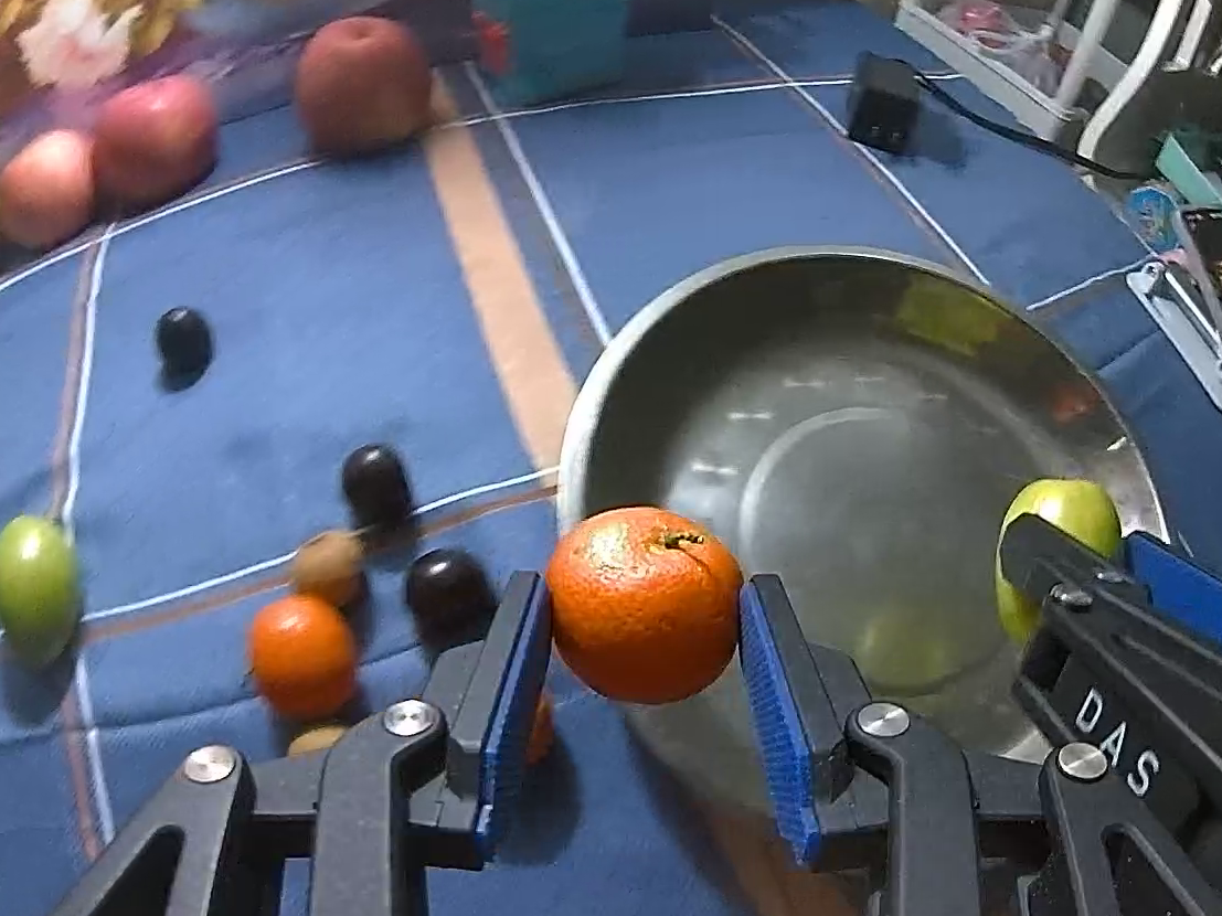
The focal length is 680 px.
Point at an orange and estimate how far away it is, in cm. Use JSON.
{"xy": [646, 618], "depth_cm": 11.2}
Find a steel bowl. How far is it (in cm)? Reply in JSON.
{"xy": [854, 414], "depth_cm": 25.9}
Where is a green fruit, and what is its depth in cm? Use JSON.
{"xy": [1081, 509], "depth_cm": 15.0}
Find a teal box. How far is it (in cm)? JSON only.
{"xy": [548, 16], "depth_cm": 32.1}
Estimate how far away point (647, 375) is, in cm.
23.1
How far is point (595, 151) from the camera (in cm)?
34.0
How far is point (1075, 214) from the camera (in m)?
0.368
